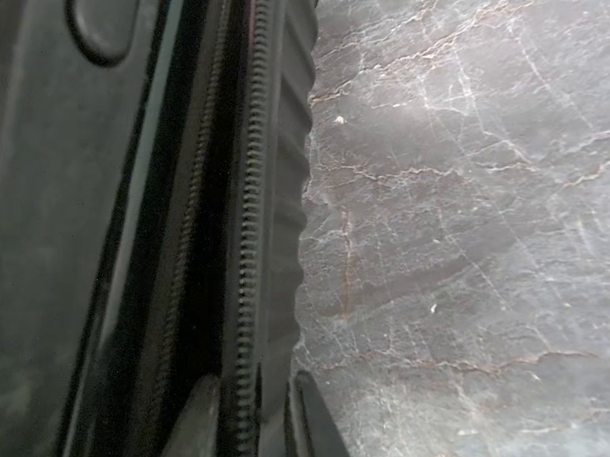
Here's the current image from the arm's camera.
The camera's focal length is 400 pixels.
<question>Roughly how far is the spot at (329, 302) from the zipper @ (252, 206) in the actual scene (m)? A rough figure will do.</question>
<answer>Approx. 0.10 meters.</answer>
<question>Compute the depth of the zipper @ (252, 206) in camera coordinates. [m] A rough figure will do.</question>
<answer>Approx. 0.09 meters.</answer>
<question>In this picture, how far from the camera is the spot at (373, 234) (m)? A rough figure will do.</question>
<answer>Approx. 0.18 meters.</answer>
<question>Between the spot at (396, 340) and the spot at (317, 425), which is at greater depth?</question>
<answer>The spot at (396, 340).</answer>
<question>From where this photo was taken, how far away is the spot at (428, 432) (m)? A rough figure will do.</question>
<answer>Approx. 0.16 meters.</answer>
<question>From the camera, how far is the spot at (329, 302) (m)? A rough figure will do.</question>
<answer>Approx. 0.18 meters.</answer>
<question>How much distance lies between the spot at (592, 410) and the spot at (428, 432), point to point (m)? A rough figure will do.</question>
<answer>Approx. 0.05 meters.</answer>
